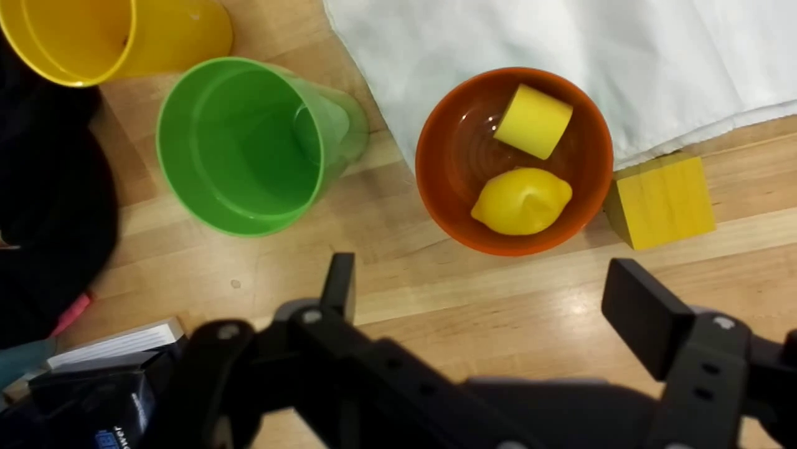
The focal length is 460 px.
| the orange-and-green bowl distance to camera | 12.8 in |
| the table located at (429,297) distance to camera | 15.3 in |
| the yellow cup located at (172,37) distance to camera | 11.0 in |
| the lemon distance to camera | 11.2 in |
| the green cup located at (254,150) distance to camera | 12.0 in |
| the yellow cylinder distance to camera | 10.8 in |
